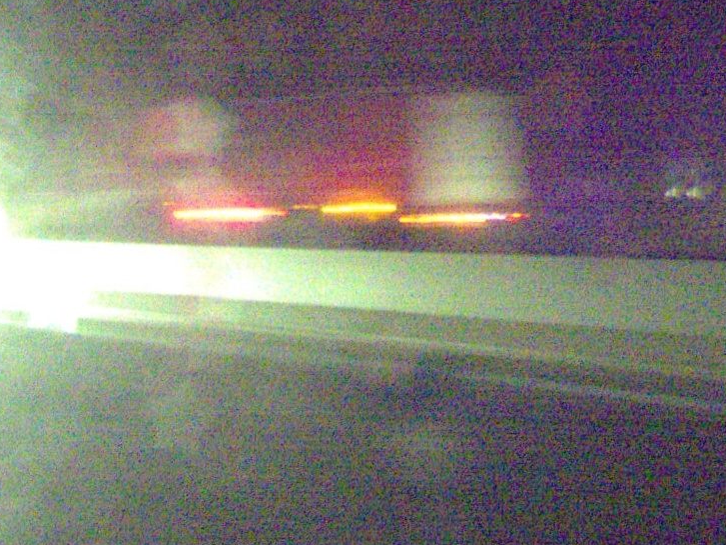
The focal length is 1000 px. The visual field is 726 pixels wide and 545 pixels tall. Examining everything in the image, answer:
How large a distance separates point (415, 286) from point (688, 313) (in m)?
2.67

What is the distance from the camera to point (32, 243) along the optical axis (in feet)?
46.5

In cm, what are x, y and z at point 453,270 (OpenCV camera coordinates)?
(87, -3, 995)

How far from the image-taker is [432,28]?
2321 inches

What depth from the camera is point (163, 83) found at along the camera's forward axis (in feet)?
243

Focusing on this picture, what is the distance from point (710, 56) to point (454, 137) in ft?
88.8

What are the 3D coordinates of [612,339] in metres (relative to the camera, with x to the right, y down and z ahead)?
(2.12, 0.54, 8.91)

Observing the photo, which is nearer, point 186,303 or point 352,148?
point 186,303

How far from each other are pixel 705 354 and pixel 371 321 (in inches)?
131

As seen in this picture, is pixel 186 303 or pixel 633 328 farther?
pixel 186 303

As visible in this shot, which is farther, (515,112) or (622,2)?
(622,2)

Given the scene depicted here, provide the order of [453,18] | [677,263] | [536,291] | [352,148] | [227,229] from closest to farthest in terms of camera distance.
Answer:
[677,263] < [536,291] < [227,229] < [352,148] < [453,18]

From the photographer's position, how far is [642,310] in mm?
8808

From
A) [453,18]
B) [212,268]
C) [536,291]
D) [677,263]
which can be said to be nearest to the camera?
[677,263]

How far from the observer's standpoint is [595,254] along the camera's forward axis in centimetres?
917

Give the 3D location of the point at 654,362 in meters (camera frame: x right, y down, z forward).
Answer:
(2.37, 0.69, 8.57)

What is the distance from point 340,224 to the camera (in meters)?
11.2

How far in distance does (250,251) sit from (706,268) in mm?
5072

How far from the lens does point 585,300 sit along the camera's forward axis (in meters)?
9.14

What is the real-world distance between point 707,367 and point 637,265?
106 cm

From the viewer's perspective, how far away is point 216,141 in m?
28.4

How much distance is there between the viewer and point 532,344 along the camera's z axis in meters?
9.30

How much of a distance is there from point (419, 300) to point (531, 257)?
126 centimetres
